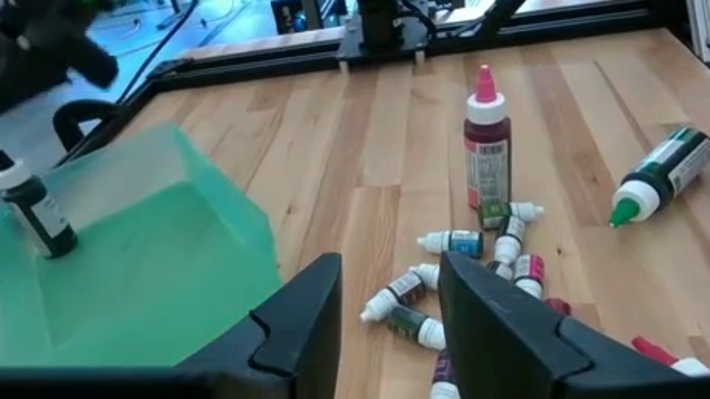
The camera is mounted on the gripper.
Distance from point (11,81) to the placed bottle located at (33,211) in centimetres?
11.6 cm
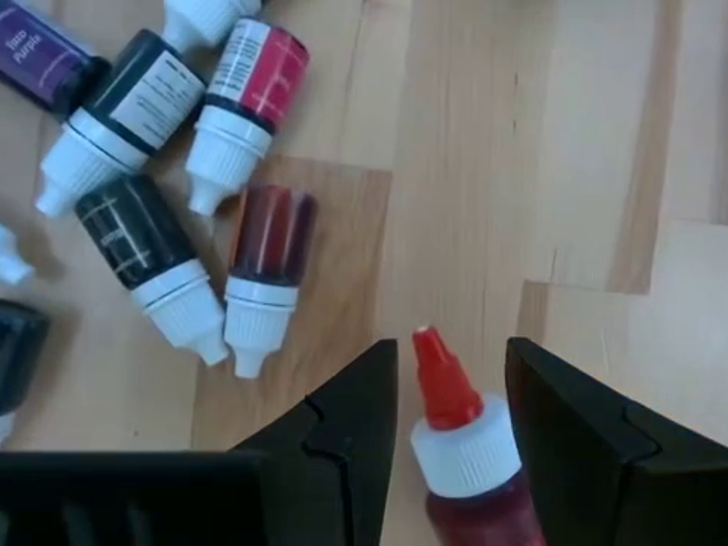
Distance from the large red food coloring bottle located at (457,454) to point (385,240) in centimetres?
6.0 cm
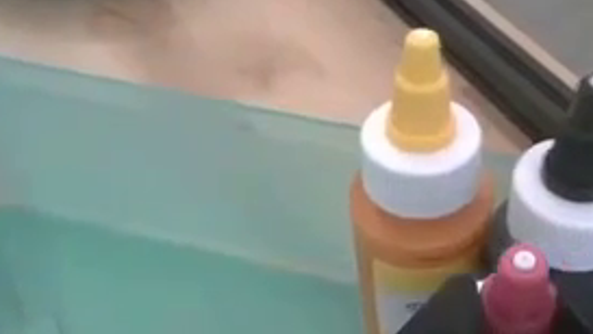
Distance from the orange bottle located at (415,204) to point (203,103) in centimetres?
8.9 cm
